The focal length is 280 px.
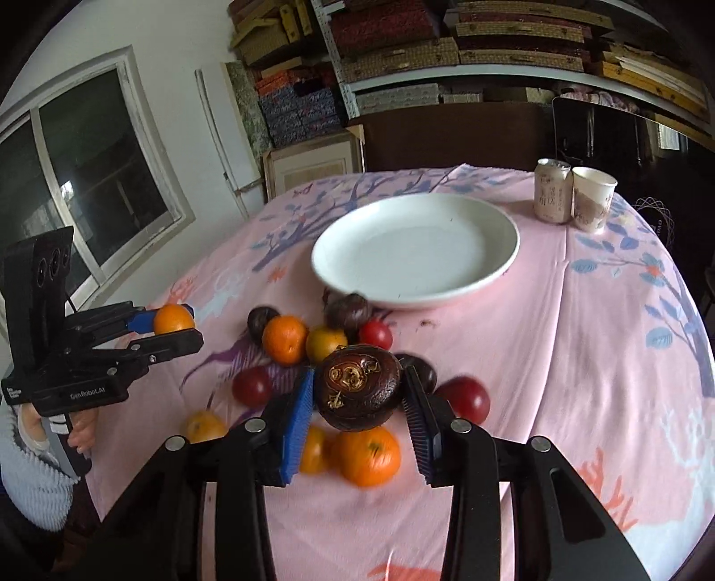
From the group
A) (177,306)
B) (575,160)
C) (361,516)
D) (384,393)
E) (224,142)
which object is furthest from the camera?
(224,142)

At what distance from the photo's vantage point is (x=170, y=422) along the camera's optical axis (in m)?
0.23

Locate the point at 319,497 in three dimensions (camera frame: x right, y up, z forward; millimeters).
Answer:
(-28, -134, 156)

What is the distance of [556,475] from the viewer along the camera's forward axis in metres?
0.05

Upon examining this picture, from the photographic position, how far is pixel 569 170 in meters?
0.27

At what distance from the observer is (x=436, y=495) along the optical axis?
0.14 m

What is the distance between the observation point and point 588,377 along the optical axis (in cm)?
15.8

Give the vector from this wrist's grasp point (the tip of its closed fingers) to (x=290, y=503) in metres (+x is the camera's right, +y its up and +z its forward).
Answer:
(-0.050, -0.105, 0.025)

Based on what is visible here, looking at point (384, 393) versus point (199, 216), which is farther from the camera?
point (199, 216)

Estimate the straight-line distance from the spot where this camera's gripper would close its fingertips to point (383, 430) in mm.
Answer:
49

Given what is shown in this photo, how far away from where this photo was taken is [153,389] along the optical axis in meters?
0.27

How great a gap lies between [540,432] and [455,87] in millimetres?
1341

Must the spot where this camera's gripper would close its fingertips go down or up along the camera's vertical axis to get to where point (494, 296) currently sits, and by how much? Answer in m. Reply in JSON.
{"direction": "up", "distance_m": 0.045}

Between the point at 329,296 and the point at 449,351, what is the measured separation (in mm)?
157

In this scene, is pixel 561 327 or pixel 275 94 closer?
pixel 561 327

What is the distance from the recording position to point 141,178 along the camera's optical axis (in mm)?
972

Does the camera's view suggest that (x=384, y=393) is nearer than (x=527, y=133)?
Yes

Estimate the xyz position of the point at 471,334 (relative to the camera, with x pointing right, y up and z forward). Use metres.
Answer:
(0.101, -0.027, 0.233)

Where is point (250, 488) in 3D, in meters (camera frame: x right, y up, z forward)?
(-0.025, -0.042, 0.050)

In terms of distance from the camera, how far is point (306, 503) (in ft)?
0.50

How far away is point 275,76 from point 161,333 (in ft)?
5.55

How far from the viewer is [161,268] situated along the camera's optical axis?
1081mm

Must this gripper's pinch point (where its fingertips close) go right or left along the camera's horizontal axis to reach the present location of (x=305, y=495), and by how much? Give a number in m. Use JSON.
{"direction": "left", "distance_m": 0.039}

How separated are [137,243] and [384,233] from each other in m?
1.32

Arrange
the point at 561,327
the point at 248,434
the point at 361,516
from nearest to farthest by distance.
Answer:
the point at 248,434, the point at 361,516, the point at 561,327

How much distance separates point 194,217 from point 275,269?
1.16 m

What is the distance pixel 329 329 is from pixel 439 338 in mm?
99
